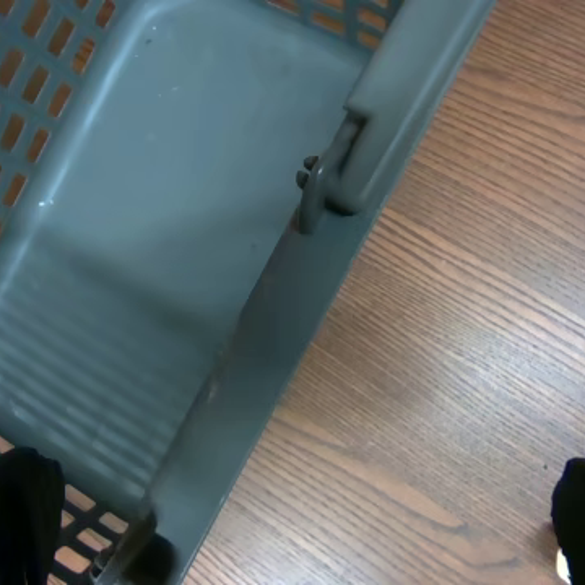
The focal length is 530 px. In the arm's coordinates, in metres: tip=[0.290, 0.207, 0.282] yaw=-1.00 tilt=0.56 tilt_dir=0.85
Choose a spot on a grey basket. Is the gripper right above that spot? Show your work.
Grey basket: pixel (60, 286)
Going straight down, the gripper lands at: (367, 374)
Offset right in the image ≈ -0.228 m
Offset up in the image ≈ 0.061 m
Image right, in the arm's axes = (cos(yaw), sin(yaw)) = (cos(-1.00), sin(-1.00)) = (0.540, -0.841)
Image up, in the arm's axes = (-sin(yaw), cos(yaw)) = (0.841, 0.540)
Move = offset right · image right + offset up · image up = -0.228 · (0.540, -0.841) + 0.061 · (0.841, 0.540) = (-0.072, 0.225) m
Goal = tip + move = (0.290, 0.207) + (-0.072, 0.225) = (0.218, 0.432) m
Length of the move = √((-0.072)² + 0.225²) = 0.236 m
Lined up (within 0.02 m)? 0.236 ≥ 0.02, so no
